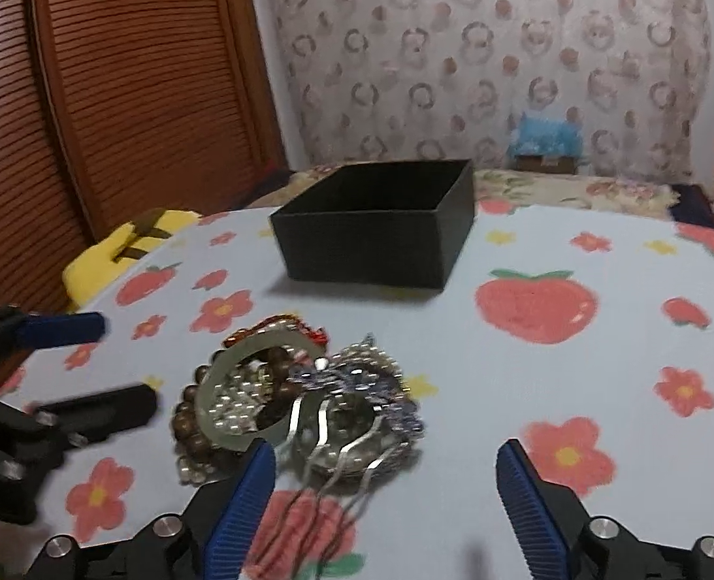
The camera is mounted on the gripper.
Compute the depth of the open black box near (x=379, y=232) in camera coordinates. 0.264 m.
Which is closer to where the photo was taken from, point (x=213, y=366) or point (x=411, y=240)? Point (x=213, y=366).
Any idea how far point (x=352, y=130) is from the open black box near (x=379, y=232)? 2.180 m.
Estimate the true distance between point (x=411, y=240) and point (x=213, y=366). 0.143 m.
